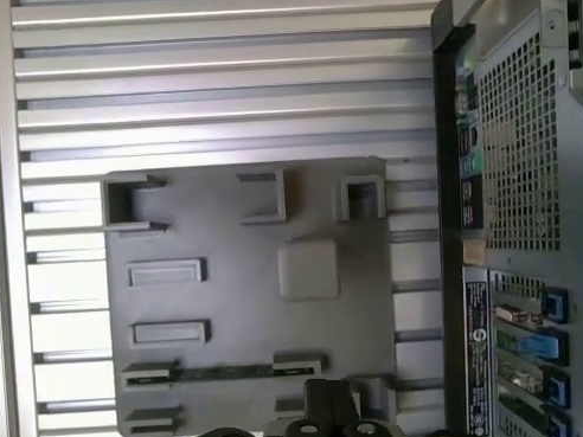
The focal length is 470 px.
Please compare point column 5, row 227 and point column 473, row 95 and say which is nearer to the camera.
point column 473, row 95
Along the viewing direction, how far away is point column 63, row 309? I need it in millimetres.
approx. 362mm
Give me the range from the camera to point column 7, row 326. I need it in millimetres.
approx. 364mm
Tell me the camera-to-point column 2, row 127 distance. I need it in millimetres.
approx. 369mm
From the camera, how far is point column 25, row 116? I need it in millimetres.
approx. 371mm
